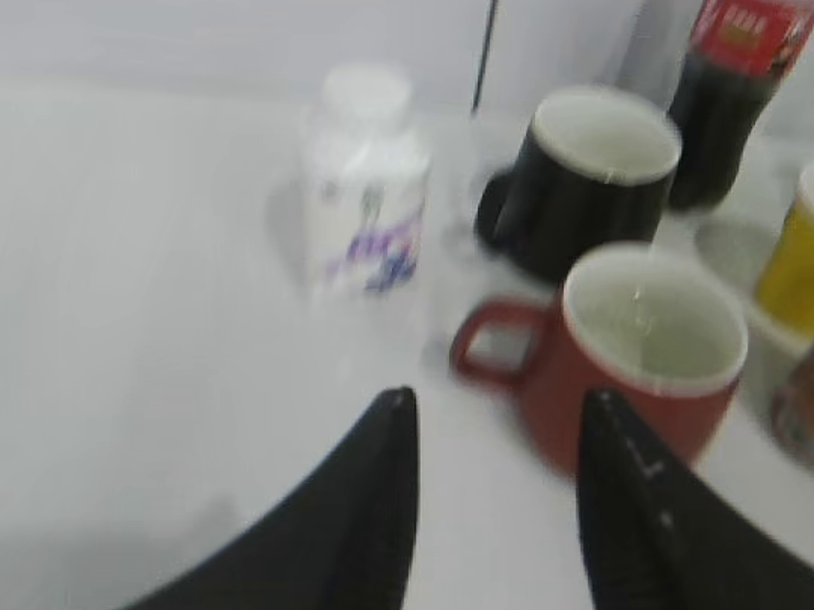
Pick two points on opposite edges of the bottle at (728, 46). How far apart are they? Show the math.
Physical span ≈ 5.6 cm
Edges: (692, 28), (784, 74)
Span in pixels = √((784 − 692)² + (74 − 28)²) = 103 px
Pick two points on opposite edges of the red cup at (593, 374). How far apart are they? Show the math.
Physical span ≈ 10.5 cm
Edges: (534, 437), (696, 265)
Span in pixels = √((696 − 534)² + (437 − 265)²) = 236 px
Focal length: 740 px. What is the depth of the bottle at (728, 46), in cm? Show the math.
Distance = focal length × physical span ÷ span in pixels = 740 × 5.6 ÷ 103 = 40.2 cm
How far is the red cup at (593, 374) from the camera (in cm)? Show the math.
Distance = focal length × physical span ÷ span in pixels = 740 × 10.5 ÷ 236 = 32.9 cm
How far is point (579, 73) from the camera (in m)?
0.527
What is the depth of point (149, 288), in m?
0.371
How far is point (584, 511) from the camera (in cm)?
11.2
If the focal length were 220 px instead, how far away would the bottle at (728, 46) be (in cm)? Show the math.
Distance = focal length × physical span ÷ span in pixels = 220 × 5.6 ÷ 103 = 12.0 cm
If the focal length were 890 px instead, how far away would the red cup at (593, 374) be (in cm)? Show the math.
Distance = focal length × physical span ÷ span in pixels = 890 × 10.5 ÷ 236 = 39.6 cm
